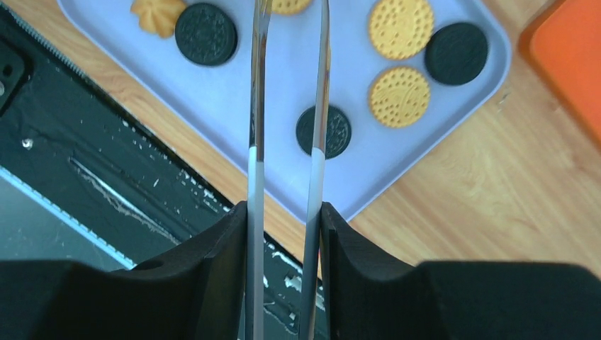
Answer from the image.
So if I just push forward from here, do I pass within 0.05 m of the golden cookie located at x=401, y=19?
Answer:
No.
the depth at the round black cookie located at x=458, y=45?
Answer:
About 0.227 m.
The round black cookie located at x=458, y=45 — left of the gripper or not?
Answer:
No.
In this image, is the shallow orange tray located at x=560, y=39 less than 0.18 m from the tips of the fingers?
Answer:
No.
